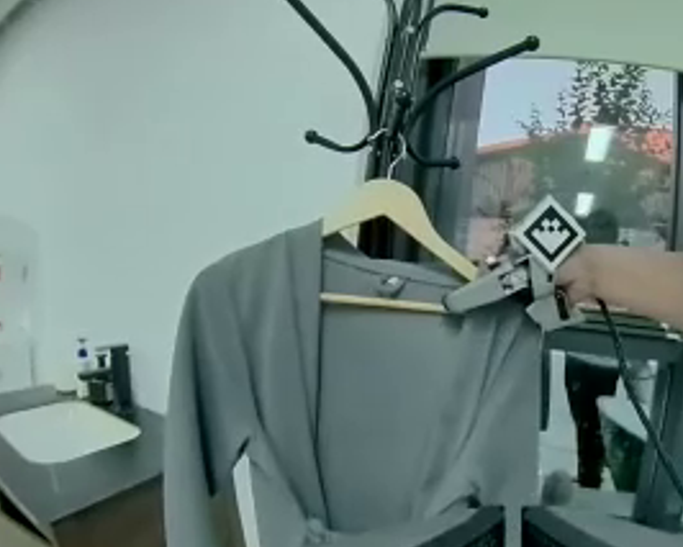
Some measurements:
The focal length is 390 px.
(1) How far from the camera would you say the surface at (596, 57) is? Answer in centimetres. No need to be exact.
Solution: Roughly 73 centimetres.
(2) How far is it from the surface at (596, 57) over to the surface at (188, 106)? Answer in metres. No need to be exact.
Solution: approx 1.11 metres
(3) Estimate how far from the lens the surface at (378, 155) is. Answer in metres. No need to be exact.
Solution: Around 0.55 metres.
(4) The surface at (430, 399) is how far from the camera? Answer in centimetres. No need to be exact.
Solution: It's roughly 47 centimetres from the lens.
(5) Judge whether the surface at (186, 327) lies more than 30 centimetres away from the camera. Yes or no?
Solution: yes
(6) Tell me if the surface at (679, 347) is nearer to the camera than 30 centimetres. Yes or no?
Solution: no
